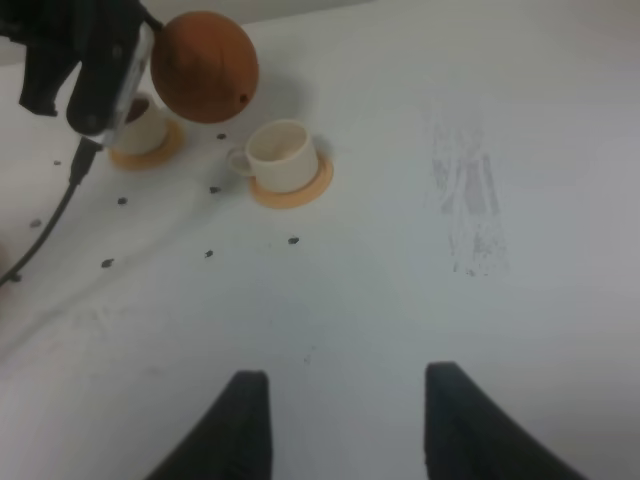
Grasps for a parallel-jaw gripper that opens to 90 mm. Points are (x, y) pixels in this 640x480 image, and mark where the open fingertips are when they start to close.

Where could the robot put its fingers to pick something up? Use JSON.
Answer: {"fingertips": [[228, 175], [326, 158]]}

